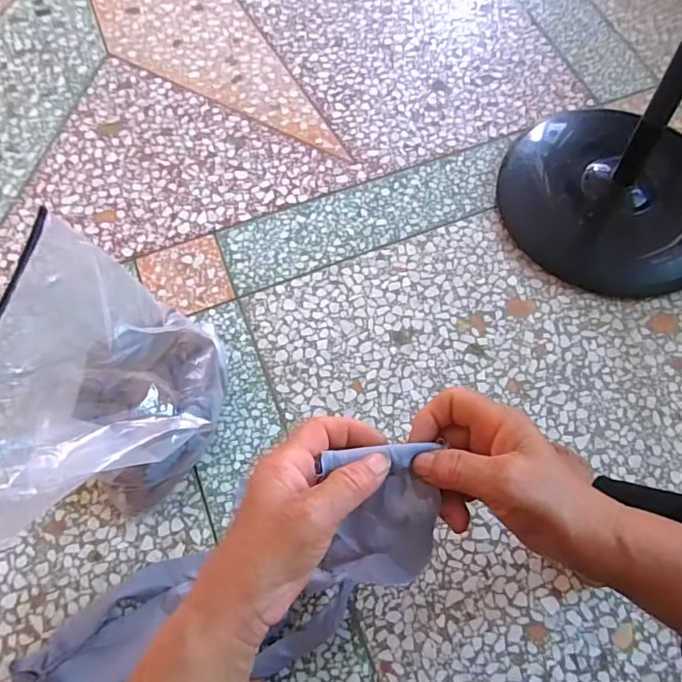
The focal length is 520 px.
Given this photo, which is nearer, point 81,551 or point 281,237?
point 81,551

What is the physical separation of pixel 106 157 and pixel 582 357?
0.962 m

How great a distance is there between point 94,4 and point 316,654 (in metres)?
1.410

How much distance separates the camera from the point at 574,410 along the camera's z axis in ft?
2.602

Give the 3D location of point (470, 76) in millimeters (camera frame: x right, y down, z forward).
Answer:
(277, -542, 1129)

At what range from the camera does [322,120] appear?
1.103 metres

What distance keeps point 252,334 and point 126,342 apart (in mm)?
255

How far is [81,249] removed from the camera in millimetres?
592

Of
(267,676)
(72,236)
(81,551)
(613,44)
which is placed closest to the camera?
(72,236)

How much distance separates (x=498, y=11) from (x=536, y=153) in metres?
0.440

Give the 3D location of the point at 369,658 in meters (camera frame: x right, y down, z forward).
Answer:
(0.041, 0.428, 0.662)

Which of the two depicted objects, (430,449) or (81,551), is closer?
(430,449)

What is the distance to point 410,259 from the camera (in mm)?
947

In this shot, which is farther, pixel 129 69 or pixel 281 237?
pixel 129 69

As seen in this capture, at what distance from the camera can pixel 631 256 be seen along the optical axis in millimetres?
897

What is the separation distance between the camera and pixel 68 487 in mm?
592

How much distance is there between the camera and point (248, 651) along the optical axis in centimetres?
25.3

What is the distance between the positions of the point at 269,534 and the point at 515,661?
579 millimetres

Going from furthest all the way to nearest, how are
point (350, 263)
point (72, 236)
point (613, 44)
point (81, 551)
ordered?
point (613, 44) > point (350, 263) > point (81, 551) > point (72, 236)

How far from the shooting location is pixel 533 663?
63.8 centimetres

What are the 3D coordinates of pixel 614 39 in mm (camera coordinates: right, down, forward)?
(595, -642, 1145)

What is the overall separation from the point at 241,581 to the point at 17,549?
2.281 feet

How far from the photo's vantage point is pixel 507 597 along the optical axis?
2.225ft
